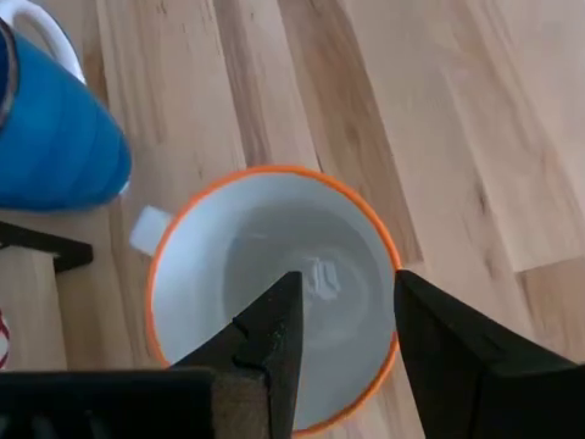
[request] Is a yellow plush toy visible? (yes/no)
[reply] No
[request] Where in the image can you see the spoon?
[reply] Not in the image
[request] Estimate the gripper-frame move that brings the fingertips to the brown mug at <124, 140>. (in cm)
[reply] Brown mug not visible
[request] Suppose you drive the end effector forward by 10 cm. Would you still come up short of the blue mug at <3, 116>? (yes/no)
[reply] No
